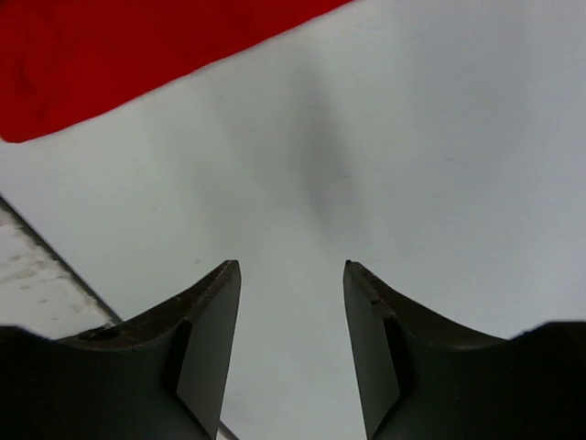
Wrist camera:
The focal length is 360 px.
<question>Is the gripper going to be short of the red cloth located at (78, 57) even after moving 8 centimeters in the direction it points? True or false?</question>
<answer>True</answer>
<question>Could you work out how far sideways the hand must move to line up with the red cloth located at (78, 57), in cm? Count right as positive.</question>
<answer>-11.6</answer>
